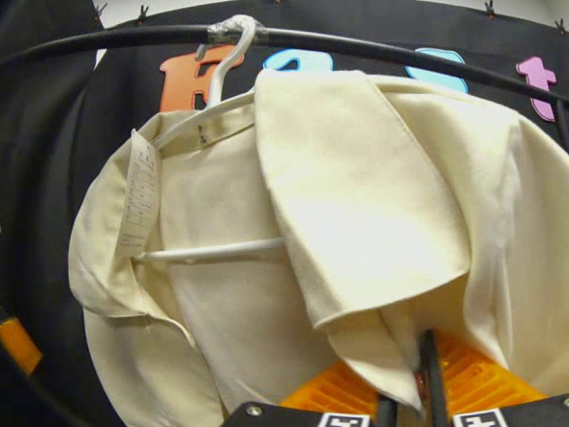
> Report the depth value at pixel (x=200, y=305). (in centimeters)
22.6
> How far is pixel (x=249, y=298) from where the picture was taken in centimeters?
20.3
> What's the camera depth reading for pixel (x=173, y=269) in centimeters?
24.3
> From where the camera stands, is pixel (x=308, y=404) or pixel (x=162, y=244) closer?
pixel (x=308, y=404)
